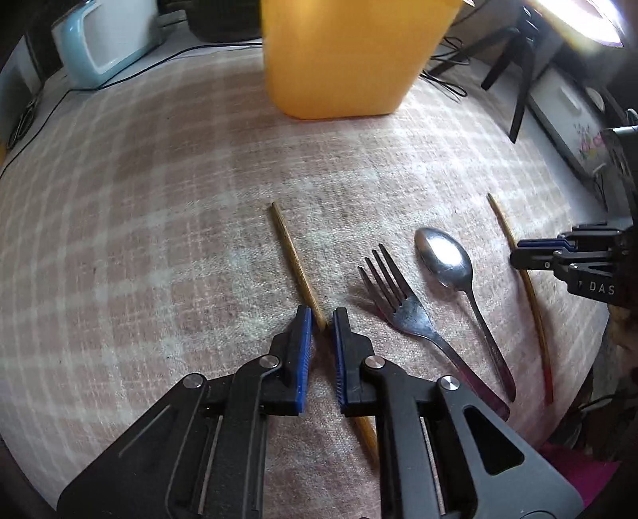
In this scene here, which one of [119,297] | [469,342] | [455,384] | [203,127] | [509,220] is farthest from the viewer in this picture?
[509,220]

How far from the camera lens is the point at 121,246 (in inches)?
4.72

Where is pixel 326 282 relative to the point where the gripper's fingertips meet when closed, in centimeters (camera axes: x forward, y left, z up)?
(0.5, -0.4, 1.9)

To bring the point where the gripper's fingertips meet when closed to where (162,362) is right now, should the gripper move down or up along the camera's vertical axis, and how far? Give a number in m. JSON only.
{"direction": "down", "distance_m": 0.025}

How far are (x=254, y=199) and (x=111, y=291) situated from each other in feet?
0.364

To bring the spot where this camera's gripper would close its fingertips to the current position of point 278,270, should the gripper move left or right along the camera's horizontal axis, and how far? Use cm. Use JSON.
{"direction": "left", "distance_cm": 2.2}

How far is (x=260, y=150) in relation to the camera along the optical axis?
0.157 m

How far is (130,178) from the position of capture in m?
0.135

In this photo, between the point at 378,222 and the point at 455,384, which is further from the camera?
the point at 378,222

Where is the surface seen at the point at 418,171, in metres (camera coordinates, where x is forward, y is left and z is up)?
(0.175, -0.078, 0.065)

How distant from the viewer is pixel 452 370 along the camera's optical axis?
128 mm

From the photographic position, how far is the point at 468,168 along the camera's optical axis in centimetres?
19.0

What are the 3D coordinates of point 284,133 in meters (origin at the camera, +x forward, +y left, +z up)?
(0.166, 0.026, 0.088)

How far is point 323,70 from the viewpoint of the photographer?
127 millimetres

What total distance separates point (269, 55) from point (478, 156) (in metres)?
0.215

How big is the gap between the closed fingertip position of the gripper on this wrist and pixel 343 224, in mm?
57

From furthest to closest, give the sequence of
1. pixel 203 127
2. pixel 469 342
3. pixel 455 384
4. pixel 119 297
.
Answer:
pixel 203 127
pixel 469 342
pixel 119 297
pixel 455 384

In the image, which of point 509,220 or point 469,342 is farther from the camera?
point 509,220

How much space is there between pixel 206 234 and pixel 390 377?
12.0 cm

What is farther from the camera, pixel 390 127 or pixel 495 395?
pixel 390 127

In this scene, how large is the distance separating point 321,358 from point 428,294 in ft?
0.251

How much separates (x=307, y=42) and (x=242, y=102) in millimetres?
90

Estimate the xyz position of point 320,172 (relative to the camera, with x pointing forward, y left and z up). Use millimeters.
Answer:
(159, -1, 54)

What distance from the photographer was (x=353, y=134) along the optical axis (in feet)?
0.578

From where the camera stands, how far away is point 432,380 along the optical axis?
125mm

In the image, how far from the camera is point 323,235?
0.472 feet

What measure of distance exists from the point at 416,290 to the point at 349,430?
9.2cm
